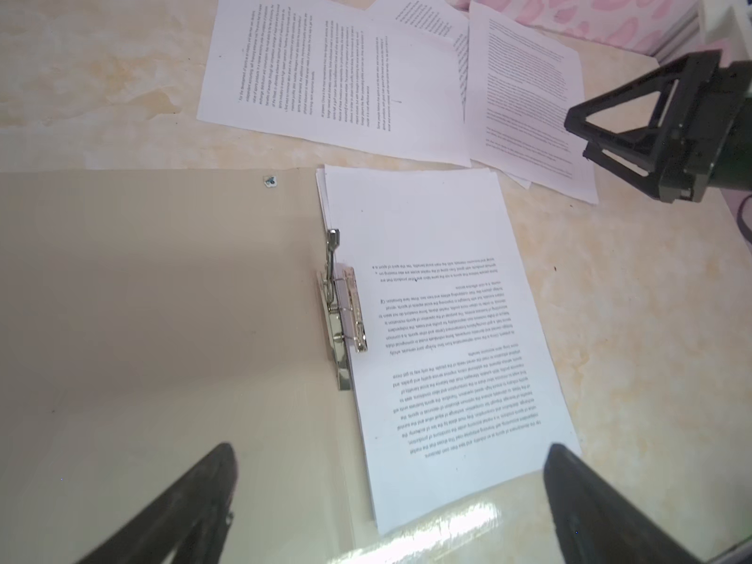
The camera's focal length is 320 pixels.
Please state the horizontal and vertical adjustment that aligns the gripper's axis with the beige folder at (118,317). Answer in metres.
left 0.199 and down 0.041
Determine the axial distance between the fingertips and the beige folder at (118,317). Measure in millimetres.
140
